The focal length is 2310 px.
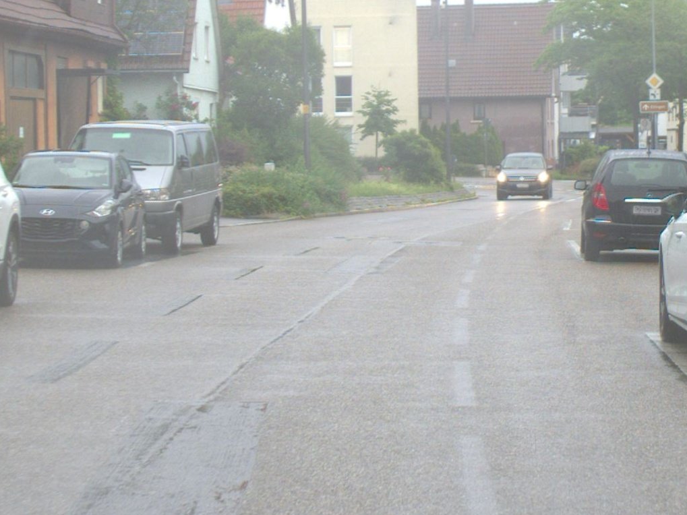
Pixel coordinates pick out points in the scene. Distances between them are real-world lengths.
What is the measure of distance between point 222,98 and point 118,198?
1726 inches

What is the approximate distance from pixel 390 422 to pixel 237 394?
61.8 inches

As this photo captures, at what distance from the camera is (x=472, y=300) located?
2453 centimetres

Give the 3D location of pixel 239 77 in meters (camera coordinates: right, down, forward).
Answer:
(-3.42, -5.85, 75.31)

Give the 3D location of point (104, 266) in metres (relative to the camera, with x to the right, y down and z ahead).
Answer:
(-3.08, 0.11, 29.71)

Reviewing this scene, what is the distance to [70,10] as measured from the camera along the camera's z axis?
50896mm

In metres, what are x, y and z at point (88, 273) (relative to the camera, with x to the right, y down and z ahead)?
(-3.10, 0.19, 28.09)

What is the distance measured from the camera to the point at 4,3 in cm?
4487

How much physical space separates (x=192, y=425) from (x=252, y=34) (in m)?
64.5

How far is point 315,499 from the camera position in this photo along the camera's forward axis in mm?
10510

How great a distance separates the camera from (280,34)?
74.8 metres

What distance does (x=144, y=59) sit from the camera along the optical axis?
5790cm

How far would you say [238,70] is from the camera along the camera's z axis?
75205mm

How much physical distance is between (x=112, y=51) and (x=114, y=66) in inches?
14.3

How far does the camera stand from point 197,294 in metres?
24.5

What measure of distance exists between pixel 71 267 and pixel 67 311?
7.23 meters

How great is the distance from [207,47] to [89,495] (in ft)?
192

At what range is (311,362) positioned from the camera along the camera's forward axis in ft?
56.9
